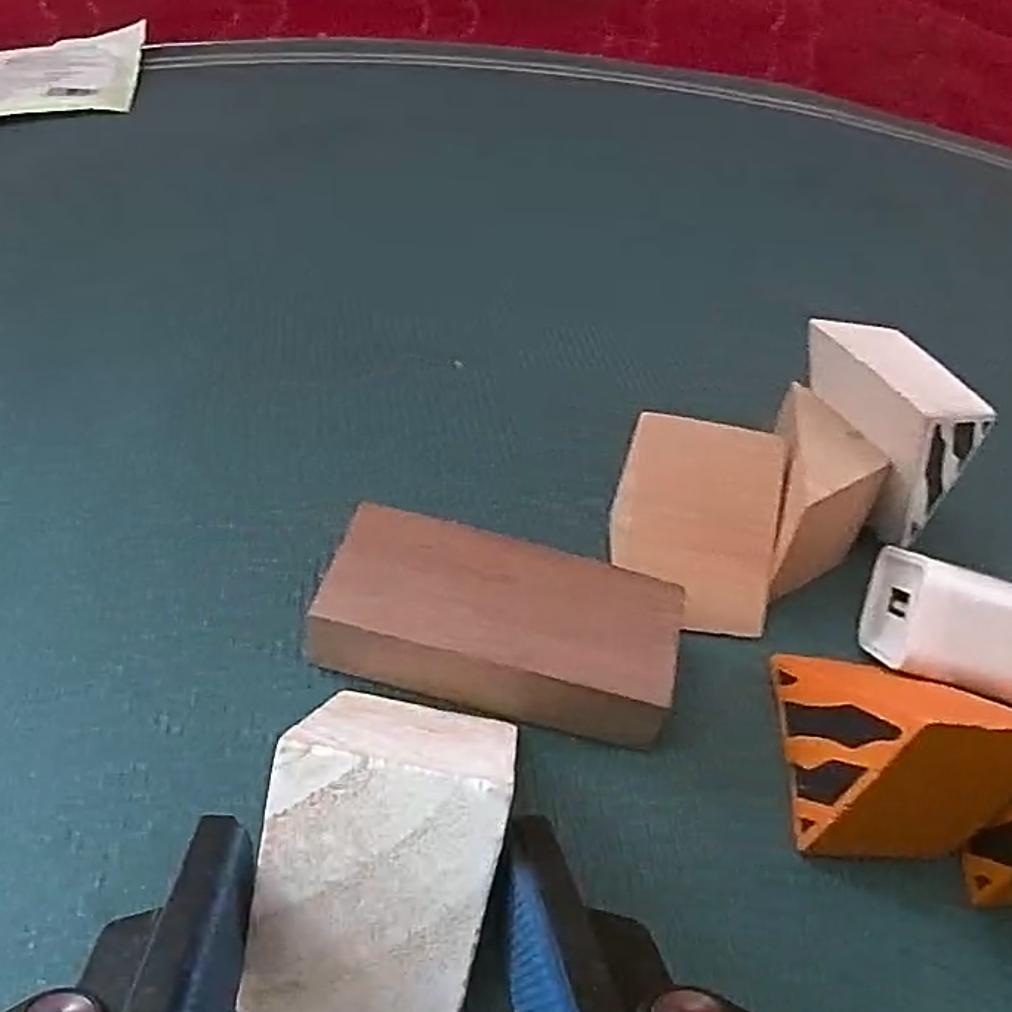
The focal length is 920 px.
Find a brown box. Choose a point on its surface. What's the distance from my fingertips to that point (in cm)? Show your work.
Where the fingertips would meet: pixel (385, 845), depth ≈ 13.1 cm
Brown box: pixel (438, 608), depth ≈ 14.7 cm
Forward = object depth − fingertip depth = 14.7 − 13.1 = 1.6 cm
Right of the fingertips ≈ 0.8 cm
Down from the fingertips ≈ -3.4 cm
Total distance = √(forward² + right² + down²) = √(1.6² + 0.8² + (-3.4)²) = 3.8 cm
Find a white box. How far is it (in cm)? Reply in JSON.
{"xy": [898, 394], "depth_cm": 13.9}
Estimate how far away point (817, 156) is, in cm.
34.7
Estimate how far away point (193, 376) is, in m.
0.207
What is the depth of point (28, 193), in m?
0.274
